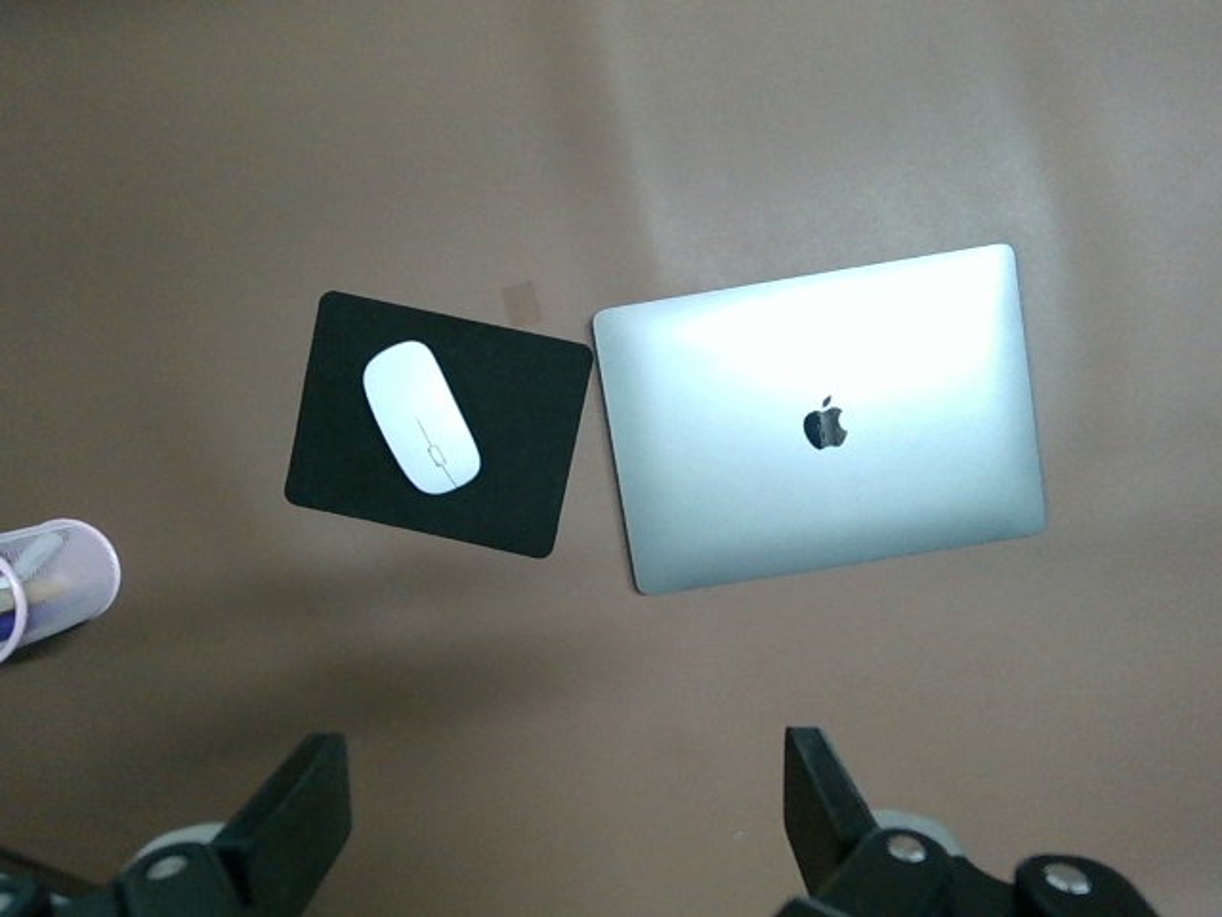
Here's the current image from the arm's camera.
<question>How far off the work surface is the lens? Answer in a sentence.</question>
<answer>The lens's height over the work surface is 21.4 inches.</answer>
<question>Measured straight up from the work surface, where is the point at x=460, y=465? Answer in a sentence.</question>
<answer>Measured up from the work surface, the point at x=460, y=465 is at 0.7 inches.</answer>
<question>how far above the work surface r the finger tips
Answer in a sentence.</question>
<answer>To bring its tips level with the work surface, the hand must descend 15.1 inches.</answer>
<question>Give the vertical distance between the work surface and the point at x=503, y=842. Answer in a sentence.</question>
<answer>The point at x=503, y=842 is 0.0 inches above the work surface.</answer>
